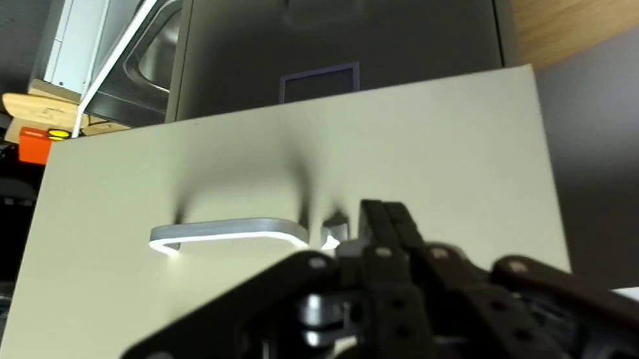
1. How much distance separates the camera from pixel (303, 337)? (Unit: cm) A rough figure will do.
Around 12 centimetres
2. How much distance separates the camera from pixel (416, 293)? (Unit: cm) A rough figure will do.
Around 10 centimetres
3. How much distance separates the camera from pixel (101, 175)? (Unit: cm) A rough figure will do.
Around 37 centimetres
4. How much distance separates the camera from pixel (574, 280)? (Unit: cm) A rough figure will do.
Around 12 centimetres
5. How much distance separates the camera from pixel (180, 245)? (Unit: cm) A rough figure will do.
Around 32 centimetres
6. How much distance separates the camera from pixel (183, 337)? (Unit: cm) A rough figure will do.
Around 9 centimetres
